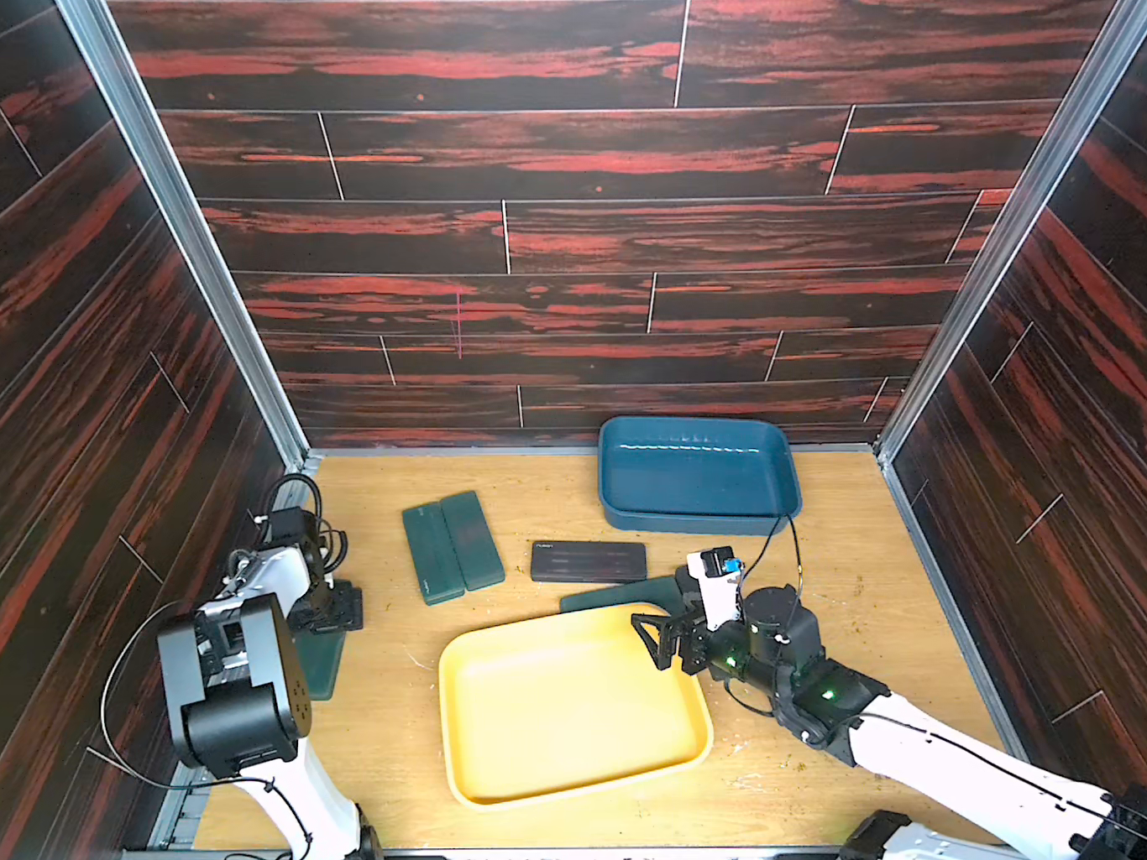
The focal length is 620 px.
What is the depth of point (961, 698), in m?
0.907
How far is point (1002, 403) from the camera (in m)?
0.932
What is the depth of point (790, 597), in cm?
62.9
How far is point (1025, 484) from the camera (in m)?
0.887
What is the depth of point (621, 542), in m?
1.092
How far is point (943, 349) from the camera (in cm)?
105.0
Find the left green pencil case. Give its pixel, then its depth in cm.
(435, 557), 104.4 cm
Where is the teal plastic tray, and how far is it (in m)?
(709, 477), 1.212 m
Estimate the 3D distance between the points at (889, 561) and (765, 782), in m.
0.470
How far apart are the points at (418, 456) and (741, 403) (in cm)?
64.3
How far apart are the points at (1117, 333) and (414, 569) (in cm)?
101.1
